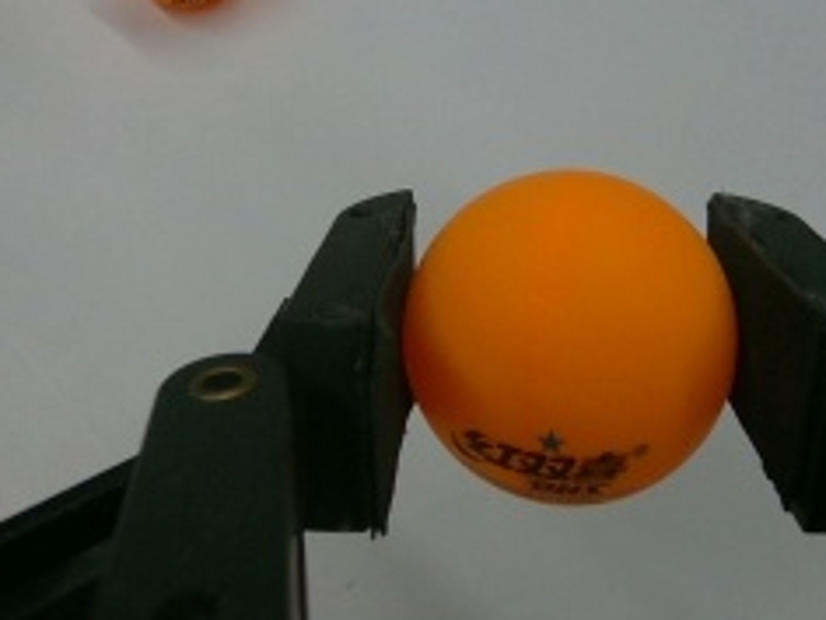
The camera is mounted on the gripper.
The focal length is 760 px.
Planning a pinch grasp on the ball at (568, 324): how wide is it?

3.6 cm.

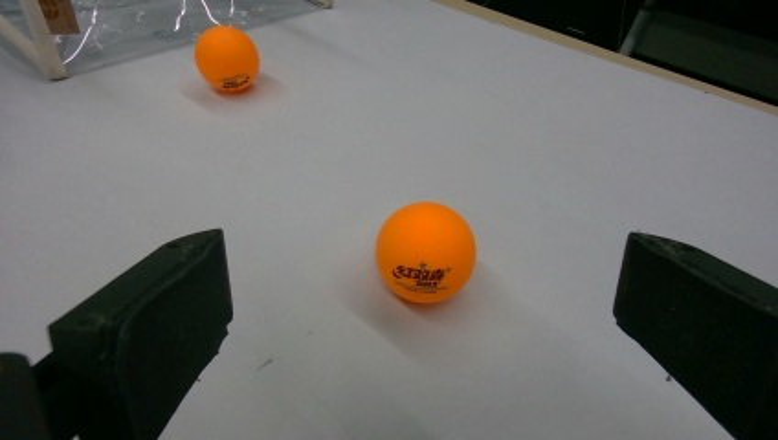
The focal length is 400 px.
Planning a pinch grasp on the orange ball at (224, 50): how wide is it?

3.9 cm.

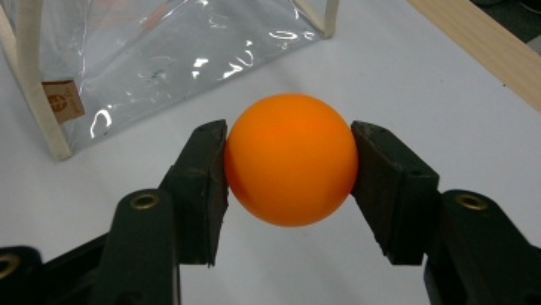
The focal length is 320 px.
Planning a pinch grasp on the small brown label at (60, 90): how wide is it?

1.8 cm.

